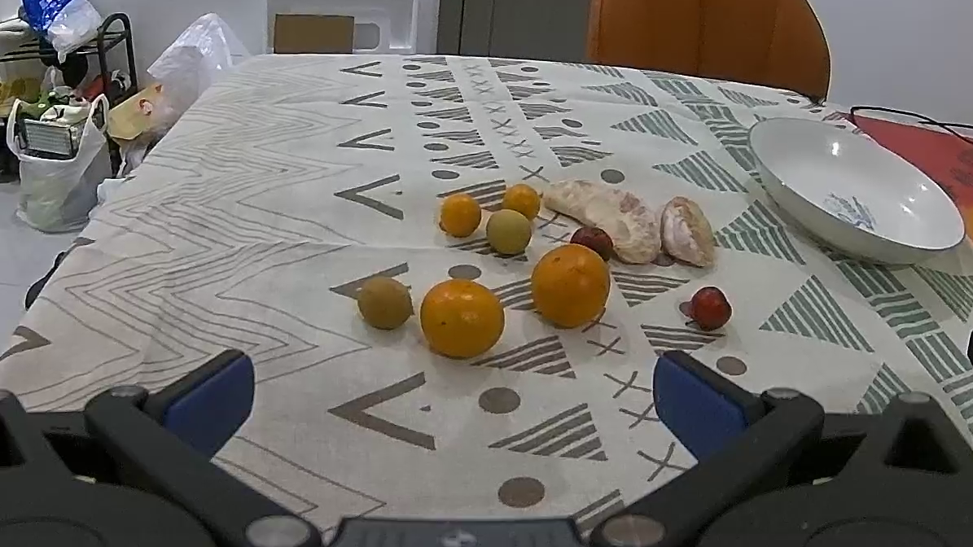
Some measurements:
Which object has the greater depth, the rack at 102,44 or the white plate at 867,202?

The more distant is the rack.

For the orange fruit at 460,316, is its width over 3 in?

No

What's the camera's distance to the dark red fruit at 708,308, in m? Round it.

0.30 m.

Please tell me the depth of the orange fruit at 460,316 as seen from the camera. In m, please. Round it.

0.27 m or so.

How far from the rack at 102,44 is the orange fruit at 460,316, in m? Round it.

Roughly 1.74 m.

